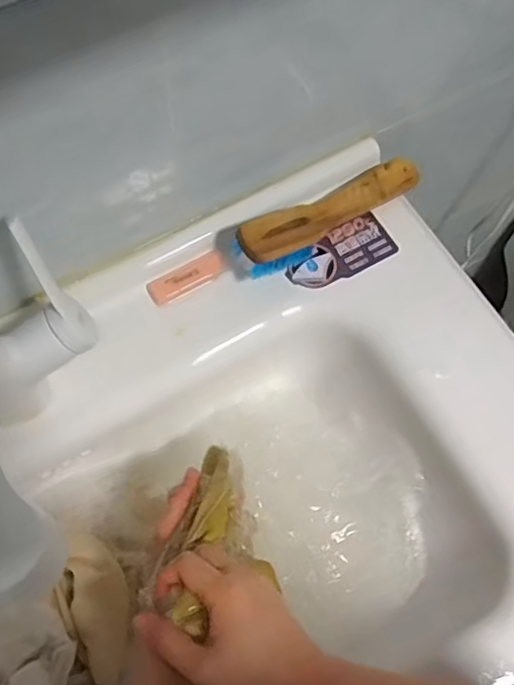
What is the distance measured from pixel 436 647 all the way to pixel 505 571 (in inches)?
3.56

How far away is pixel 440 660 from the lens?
0.48 metres

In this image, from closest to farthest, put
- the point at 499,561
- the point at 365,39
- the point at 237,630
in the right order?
the point at 237,630
the point at 499,561
the point at 365,39

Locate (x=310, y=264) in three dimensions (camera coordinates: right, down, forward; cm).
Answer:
(5.1, -7.4, 56.5)

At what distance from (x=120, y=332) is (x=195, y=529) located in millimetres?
226

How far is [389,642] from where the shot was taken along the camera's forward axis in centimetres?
49.7

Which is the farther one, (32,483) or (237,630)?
(32,483)

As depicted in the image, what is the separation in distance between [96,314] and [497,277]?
1110 mm

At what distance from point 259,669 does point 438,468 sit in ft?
0.91

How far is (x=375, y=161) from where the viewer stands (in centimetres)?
60.9

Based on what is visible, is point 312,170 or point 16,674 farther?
point 312,170

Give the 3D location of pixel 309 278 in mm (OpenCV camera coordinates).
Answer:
(51, -61, 564)

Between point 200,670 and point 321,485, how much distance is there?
0.883 ft

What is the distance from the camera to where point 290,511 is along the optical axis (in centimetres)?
56.3

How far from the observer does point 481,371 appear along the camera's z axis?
1.773ft

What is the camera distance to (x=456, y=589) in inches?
19.67

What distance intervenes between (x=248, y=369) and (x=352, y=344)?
0.361 ft

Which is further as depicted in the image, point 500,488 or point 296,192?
point 296,192

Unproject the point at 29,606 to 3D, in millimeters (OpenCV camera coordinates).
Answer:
(-193, 224, 456)

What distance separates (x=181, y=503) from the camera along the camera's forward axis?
17.47 inches

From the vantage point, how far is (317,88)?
1.845 feet

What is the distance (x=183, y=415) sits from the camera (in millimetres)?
593

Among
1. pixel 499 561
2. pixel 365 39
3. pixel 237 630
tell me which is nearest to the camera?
pixel 237 630
